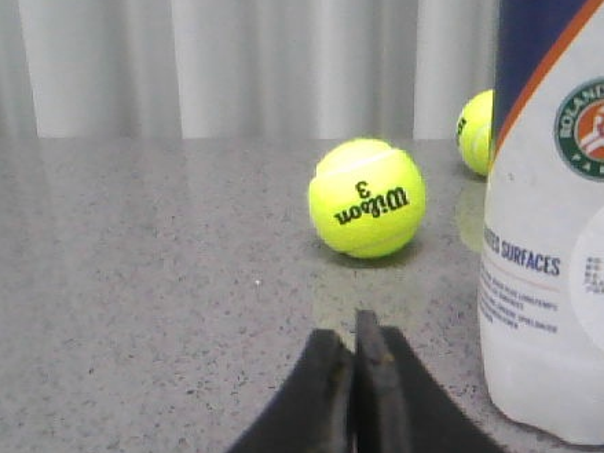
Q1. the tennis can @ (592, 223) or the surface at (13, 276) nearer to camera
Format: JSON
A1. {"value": "tennis can @ (592, 223)"}

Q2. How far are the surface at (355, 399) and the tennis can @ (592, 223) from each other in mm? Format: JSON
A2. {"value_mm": 124}

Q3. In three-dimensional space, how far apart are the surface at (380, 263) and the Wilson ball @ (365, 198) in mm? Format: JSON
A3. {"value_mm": 47}

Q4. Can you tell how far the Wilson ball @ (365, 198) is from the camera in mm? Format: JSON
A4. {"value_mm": 360}

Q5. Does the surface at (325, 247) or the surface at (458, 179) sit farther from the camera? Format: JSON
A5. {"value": "surface at (458, 179)"}

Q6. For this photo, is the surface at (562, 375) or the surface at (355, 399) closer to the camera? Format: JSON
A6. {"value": "surface at (355, 399)"}

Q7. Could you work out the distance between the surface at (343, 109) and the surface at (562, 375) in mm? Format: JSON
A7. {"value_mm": 461}

